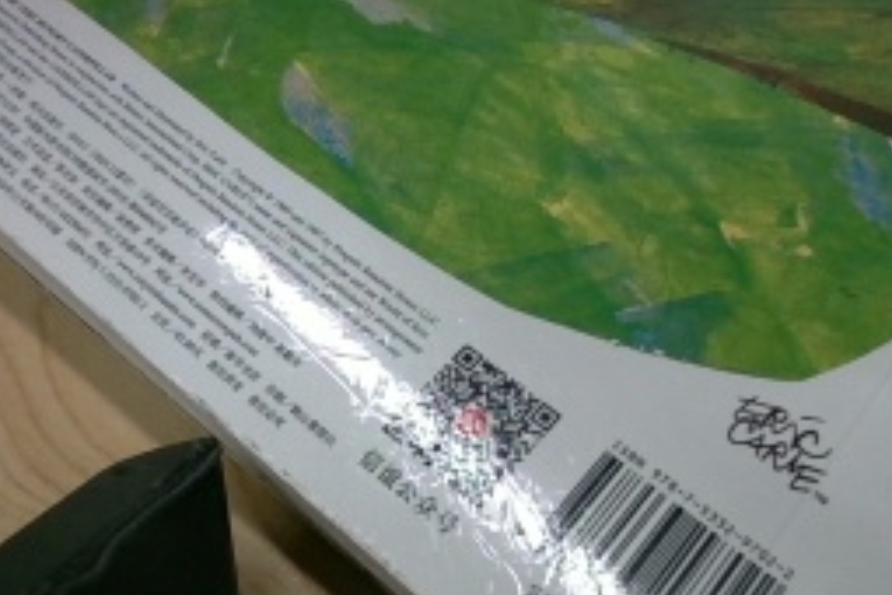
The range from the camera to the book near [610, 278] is 9.3 centimetres.
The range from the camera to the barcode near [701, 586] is 7.7 centimetres.
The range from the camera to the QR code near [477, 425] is 8.4 centimetres.
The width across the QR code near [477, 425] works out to 1.4 centimetres.
